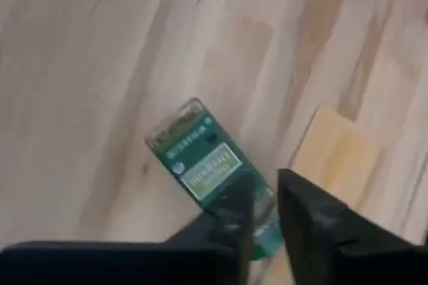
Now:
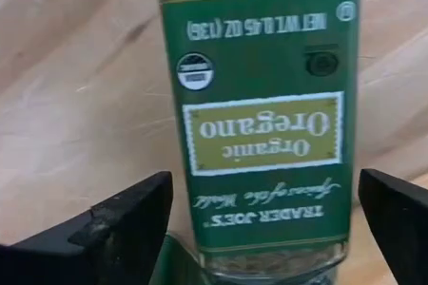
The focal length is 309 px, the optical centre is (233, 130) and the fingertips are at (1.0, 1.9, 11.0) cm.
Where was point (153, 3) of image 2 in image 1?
[145, 153]
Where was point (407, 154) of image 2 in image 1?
[285, 146]
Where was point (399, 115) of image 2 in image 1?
[270, 132]
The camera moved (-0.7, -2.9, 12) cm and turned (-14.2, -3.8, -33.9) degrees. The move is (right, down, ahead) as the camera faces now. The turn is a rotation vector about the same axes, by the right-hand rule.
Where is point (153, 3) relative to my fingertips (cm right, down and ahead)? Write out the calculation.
Same point in image 1: (145, 153)
Lens distortion: small
Corrected for the turn = (145, 153) rotated by (14.2, 3.8, 33.9) degrees = (188, 32)
Disparity in x = 188 - 153 = 35 px
Pixels from centre = 188 - 233 = -45 px
Depth = (focal length * move right - pixels from centre * move ahead) / disparity = (309 * (-0.7) - (-45) * 12) / 35 = (-216.3 - (-540)) / 35 = 323.7 / 35 = 9.2 cm
Right of the camera = (x - centre x) * depth / focal length = (153 - 233) * 9.2 / 309 = -2.4 cm
Down from the camera = (y - centre y) * depth / focal length = (3 - 130) * 9.2 / 309 = -3.8 cm
From the fingertips = (right, down, depth) - fingertips = (-2.4, -3.8, 9.2) - (1.0, 1.9, 11.0) = (-3.4, -5.7, -1.8) cm
Between the fingers? no
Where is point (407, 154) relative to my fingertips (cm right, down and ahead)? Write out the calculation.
Same point in image 1: (285, 146)
Lens distortion: small
Corrected for the turn = (285, 146) rotated by (14.2, 3.8, 33.9) degrees = (310, 106)
Disparity in x = 310 - 407 = -97 px
Pixels from centre = 310 - 233 = 77 px
Depth = (focal length * move right - pixels from centre * move ahead) / disparity = (309 * (-0.7) - 77 * 12) / (-97) = (-216.3 - 924) / (-97) = -1140.3 / (-97) = 11.8 cm
Right of the camera = (x - centre x) * depth / focal length = (407 - 233) * 11.8 / 309 = 6.6 cm
Down from the camera = (y - centre y) * depth / focal length = (154 - 130) * 11.8 / 309 = 0.9 cm
From the fingertips = (right, down, depth) - fingertips = (6.6, 0.9, 11.8) - (1.0, 1.9, 11.0) = (5.6, -1.0, 0.8) cm
Between the fingers? no
